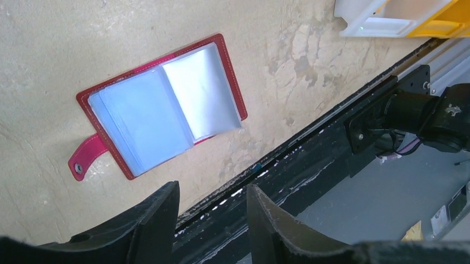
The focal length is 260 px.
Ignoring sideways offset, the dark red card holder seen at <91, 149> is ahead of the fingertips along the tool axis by 8.2 centimeters.
